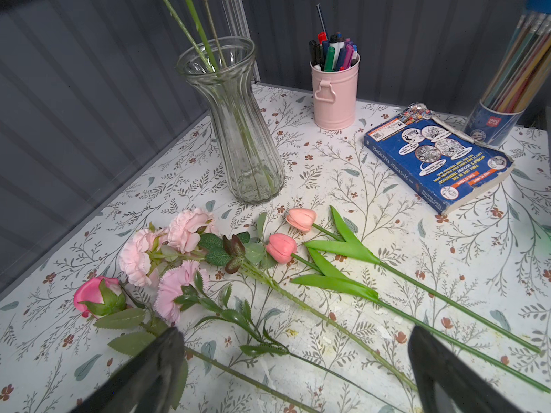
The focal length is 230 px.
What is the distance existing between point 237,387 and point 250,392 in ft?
0.052

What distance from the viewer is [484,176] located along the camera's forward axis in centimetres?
32.1

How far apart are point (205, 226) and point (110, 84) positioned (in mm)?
336

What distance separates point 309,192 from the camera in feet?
1.337

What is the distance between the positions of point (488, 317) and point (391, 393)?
141mm

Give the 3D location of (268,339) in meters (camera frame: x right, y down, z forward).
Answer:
(-0.007, 0.152, 0.284)

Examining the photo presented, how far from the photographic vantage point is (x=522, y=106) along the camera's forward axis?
1.037 ft

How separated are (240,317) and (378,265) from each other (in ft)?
0.629

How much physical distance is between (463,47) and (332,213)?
408 millimetres

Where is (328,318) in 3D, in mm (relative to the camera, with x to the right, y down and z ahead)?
(67, 130, 282)

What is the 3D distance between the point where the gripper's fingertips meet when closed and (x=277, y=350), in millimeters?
187

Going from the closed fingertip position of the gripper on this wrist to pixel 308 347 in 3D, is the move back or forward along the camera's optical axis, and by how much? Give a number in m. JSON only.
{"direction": "forward", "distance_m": 0.176}

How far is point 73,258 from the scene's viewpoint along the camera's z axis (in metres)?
0.423

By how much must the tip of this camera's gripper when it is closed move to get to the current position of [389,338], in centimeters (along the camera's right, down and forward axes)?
(12.5, 9.3, 16.3)

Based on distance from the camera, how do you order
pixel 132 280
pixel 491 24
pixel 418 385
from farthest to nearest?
1. pixel 491 24
2. pixel 132 280
3. pixel 418 385

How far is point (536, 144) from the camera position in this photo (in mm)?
368

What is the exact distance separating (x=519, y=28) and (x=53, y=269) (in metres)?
0.765

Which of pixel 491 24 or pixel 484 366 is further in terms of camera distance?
pixel 491 24

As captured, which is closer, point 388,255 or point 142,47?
point 388,255

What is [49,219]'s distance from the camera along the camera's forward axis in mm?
458

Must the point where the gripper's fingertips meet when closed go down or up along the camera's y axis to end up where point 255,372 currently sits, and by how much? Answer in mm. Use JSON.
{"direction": "down", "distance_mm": 129}

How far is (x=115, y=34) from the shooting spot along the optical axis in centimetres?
44.8

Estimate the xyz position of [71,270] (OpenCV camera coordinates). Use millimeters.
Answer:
(-333, 99, 409)

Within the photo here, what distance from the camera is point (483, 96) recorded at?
340 mm

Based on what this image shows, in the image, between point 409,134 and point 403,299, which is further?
point 409,134

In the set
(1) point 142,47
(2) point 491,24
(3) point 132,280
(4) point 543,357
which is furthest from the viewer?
(1) point 142,47

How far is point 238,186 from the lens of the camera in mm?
380
